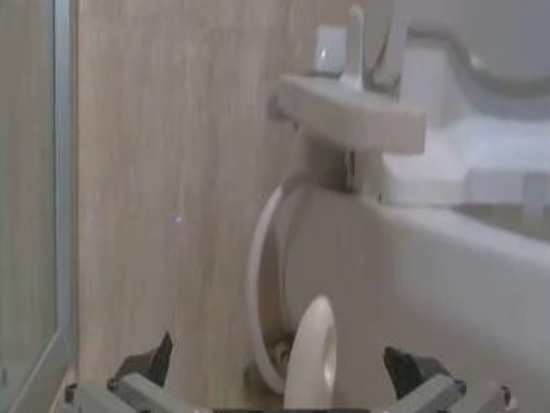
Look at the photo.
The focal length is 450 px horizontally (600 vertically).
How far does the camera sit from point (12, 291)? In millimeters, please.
about 599 mm
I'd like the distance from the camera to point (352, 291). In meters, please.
about 0.451 m
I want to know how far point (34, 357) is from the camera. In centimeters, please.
about 64.1 cm
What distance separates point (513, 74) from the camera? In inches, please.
about 20.8 in
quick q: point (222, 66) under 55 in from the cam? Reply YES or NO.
YES
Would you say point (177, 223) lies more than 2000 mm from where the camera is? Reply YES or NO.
NO
